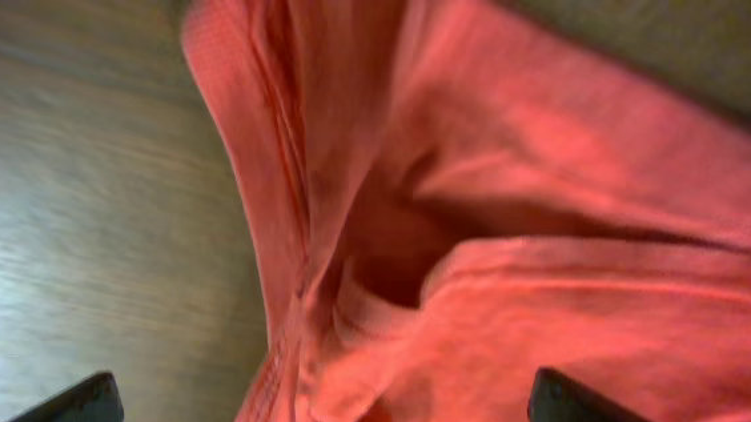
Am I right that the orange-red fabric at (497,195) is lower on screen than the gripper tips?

No.

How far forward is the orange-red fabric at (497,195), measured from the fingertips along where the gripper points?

5.7 centimetres.

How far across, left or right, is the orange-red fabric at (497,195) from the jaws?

5.3 centimetres to the right.

